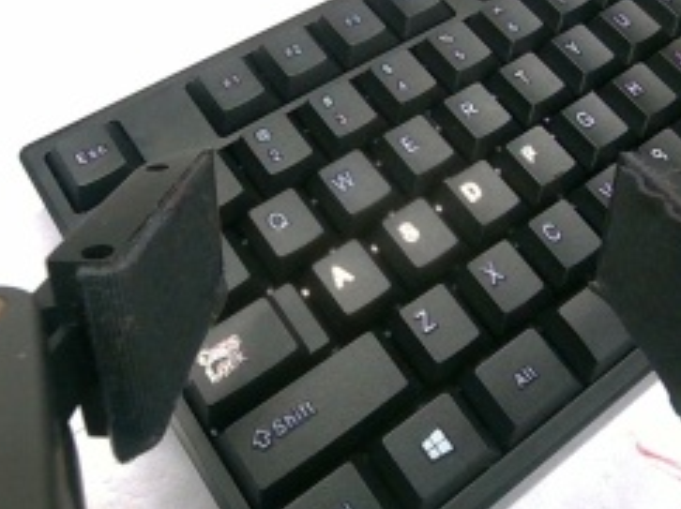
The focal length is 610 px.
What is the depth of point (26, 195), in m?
0.159
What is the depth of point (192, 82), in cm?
15.4
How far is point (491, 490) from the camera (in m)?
0.121
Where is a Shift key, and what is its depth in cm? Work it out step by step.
Pixel: (291, 437)
Endpoints: (237, 477), (394, 368)
Span in the image = sqrt((394 - 237)^2 + (477 - 368)^2) = 191 px
Actual span: about 3.7 cm
Depth = focal length * actual span / span in the image = 610 * 3.7 / 191 = 11.8 cm
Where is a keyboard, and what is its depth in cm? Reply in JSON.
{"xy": [417, 122], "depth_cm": 15.1}
